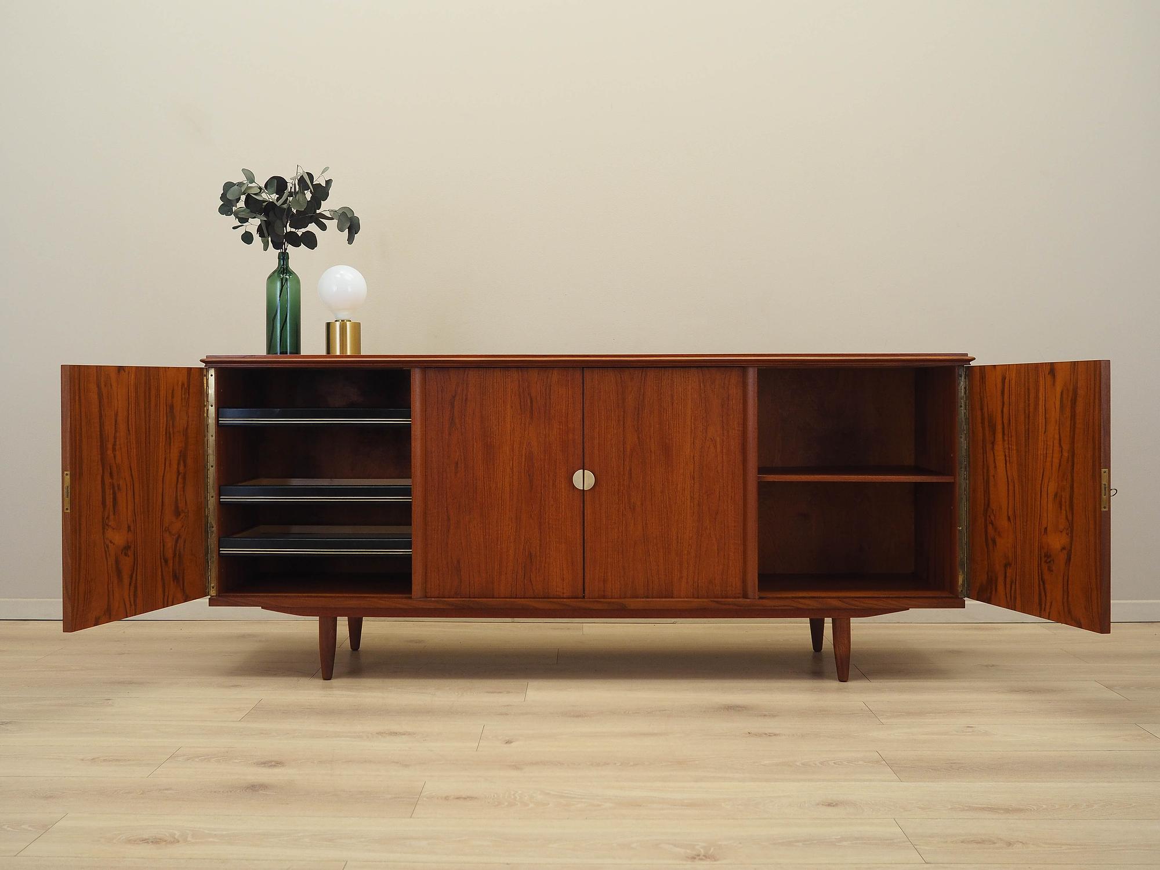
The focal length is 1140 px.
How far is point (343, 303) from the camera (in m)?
2.978
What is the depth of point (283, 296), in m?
2.901
